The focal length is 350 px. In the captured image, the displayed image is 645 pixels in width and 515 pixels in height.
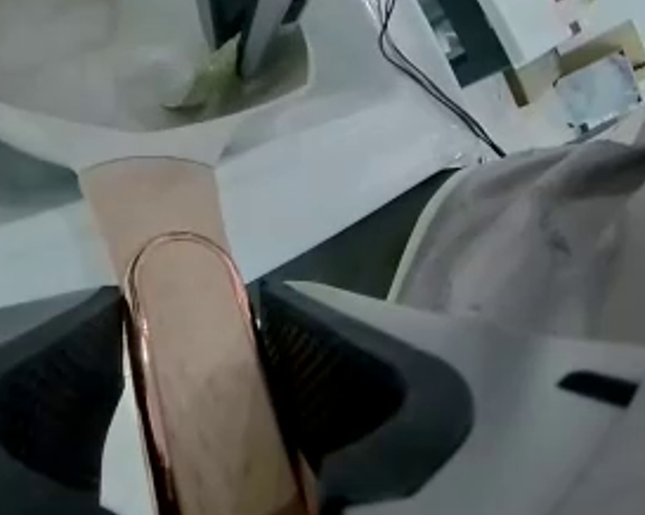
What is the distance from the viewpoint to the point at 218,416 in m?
0.103

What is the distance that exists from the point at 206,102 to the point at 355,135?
0.122 meters

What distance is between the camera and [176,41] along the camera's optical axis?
27.1 cm

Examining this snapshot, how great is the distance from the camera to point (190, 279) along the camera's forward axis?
110 millimetres

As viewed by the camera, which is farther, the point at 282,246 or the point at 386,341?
the point at 282,246

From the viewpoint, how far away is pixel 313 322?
10.2cm

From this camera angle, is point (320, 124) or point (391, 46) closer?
point (320, 124)

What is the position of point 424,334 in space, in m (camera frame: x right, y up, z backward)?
(0.025, -0.019, -0.095)

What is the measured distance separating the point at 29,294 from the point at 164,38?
25.8 cm

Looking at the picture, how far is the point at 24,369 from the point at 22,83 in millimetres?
259

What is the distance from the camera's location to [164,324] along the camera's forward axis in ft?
0.341

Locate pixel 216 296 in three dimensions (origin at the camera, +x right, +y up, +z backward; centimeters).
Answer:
(-3.2, -1.3, -11.2)

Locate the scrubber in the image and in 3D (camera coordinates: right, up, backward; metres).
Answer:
[206,81], at (-0.081, 0.127, -0.232)

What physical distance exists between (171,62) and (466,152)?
0.294m

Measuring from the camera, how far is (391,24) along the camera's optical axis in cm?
30.9

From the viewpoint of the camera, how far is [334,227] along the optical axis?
0.843 ft

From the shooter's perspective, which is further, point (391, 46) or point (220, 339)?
point (391, 46)

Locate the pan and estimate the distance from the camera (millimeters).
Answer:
(41,27), 192 millimeters

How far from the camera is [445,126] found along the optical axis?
13.20 inches
